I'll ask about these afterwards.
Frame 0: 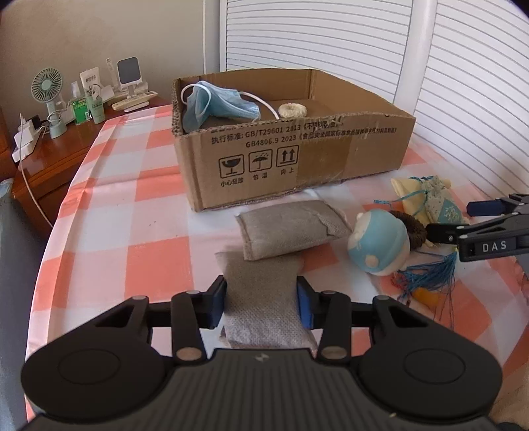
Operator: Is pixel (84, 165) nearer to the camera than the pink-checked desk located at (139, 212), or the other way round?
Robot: The pink-checked desk located at (139, 212)
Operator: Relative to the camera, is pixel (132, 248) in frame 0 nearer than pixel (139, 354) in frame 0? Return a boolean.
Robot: False
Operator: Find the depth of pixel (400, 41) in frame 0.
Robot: 36.1 centimeters
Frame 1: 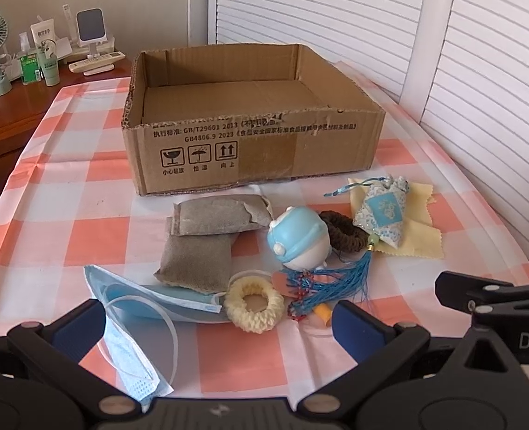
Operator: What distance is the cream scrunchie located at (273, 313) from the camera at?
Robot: 23.1 centimeters
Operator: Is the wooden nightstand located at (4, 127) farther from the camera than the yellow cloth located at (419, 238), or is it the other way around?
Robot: The wooden nightstand
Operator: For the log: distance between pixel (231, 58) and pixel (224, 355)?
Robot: 42.8 centimeters
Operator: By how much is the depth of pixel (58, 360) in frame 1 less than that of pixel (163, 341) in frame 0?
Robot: 6.9 centimeters
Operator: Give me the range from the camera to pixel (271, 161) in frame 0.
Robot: 20.2 centimeters
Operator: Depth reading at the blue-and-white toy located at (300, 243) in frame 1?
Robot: 25.0 centimeters
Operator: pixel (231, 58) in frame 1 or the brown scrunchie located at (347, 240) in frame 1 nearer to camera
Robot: The brown scrunchie located at (347, 240) in frame 1
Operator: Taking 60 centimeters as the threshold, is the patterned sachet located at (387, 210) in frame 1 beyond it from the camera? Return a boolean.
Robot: False
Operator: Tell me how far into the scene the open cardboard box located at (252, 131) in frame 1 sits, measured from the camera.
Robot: 30.3 centimeters
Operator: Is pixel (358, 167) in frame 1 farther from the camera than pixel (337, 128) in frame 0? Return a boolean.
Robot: True
